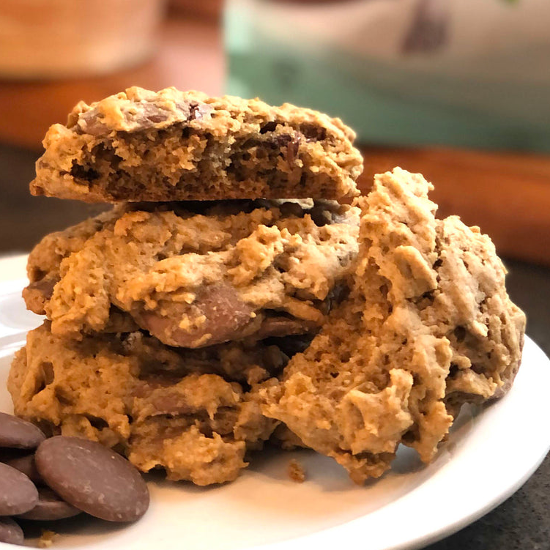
The chocolate chip cookie at column 195, row 269 is at a depth of 34.6 centimeters.
distance from the chocolate chip cookie at column 195, row 269 to the cracked cookie top at column 196, row 151 is roughly 2.8 centimeters
Judging by eye, the cracked cookie top at column 196, row 151 is 35.1 centimeters from the camera.
Judging by eye, the spot at pixel column 112, row 496 is 32.8 centimeters from the camera.
Taking depth into account, the spot at pixel column 132, row 321 and the spot at pixel column 411, row 376 are 6.8 centimeters apart.
Along the camera's viewing axis, the spot at pixel column 132, row 321 is 35.7 centimeters out.
The depth of the spot at pixel column 348, row 396 is 33.4 centimeters.
